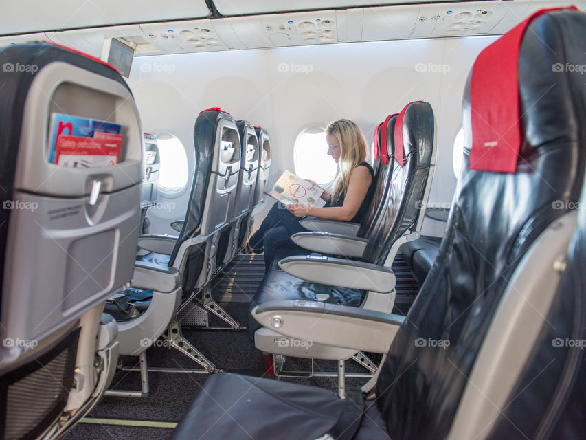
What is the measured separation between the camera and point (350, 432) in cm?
96

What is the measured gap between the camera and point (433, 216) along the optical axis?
183 inches

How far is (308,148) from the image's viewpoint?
5243 mm

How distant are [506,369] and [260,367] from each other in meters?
2.38

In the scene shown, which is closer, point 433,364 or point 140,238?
point 433,364

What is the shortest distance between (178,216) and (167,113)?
150 centimetres

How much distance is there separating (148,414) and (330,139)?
2726 mm

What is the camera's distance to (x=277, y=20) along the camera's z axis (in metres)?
3.86

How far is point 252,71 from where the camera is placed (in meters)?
5.11

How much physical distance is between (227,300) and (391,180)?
2.30 m

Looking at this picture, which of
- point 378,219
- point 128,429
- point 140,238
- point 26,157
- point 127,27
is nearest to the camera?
point 26,157

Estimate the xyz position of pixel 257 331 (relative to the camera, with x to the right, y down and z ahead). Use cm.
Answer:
(-16, 49, 167)

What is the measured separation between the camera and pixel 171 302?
203 centimetres

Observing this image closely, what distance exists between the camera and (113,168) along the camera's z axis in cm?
95

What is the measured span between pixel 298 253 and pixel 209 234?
0.99 meters

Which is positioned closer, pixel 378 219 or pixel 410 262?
pixel 378 219

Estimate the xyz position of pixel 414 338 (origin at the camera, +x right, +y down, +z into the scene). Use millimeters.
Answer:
(305, 298, 965)

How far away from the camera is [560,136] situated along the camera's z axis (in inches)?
21.8

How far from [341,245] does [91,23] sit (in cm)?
357

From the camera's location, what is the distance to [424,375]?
0.84 metres

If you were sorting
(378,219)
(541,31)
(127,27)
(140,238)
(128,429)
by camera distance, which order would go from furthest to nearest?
(127,27)
(140,238)
(378,219)
(128,429)
(541,31)

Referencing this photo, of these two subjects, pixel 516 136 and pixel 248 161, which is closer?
pixel 516 136

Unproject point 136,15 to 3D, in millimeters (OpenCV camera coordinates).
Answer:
(-1566, -2042, 3749)
